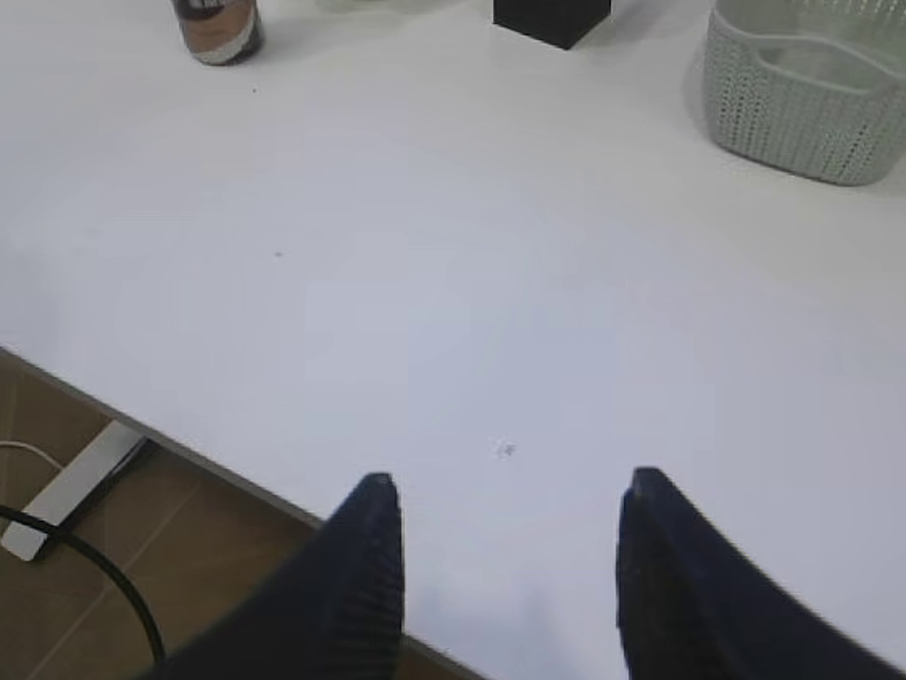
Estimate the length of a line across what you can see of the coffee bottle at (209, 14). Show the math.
Actual span: about 5.4 cm
Edge pixels: (180, 21), (255, 5)
Span in the image = sqrt((255 - 180)^2 + (21 - 5)^2) = 77 px
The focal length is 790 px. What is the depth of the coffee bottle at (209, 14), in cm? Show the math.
Distance from the camera = focal length * actual span / span in the image = 790 * 5.4 / 77 = 55.4 cm
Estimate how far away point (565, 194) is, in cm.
50.8
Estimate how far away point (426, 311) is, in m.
0.443
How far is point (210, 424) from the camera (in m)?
0.394
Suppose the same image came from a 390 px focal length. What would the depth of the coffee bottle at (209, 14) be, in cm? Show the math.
Distance from the camera = focal length * actual span / span in the image = 390 * 5.4 / 77 = 27.4 cm
